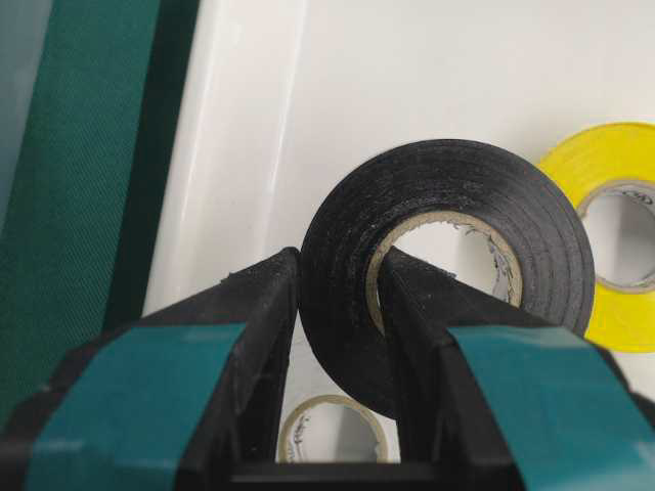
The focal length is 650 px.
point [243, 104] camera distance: 0.23 metres
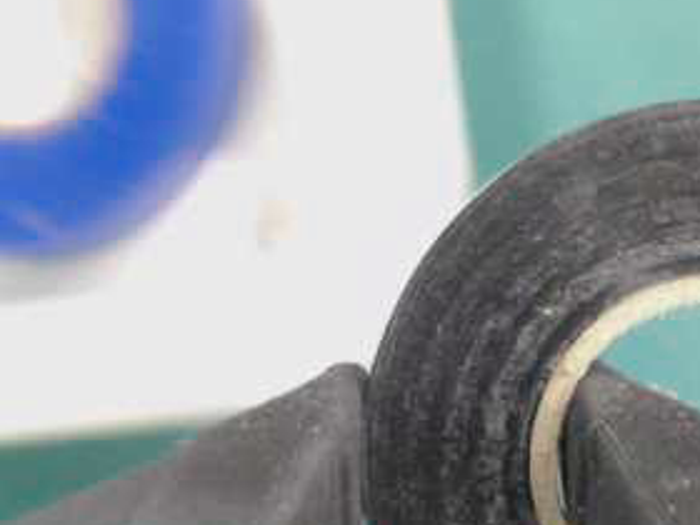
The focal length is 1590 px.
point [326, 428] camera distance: 0.14 metres
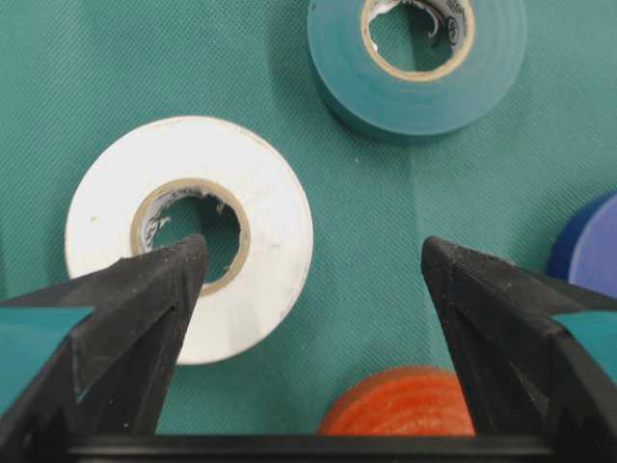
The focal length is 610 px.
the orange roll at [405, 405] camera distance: 0.19 metres
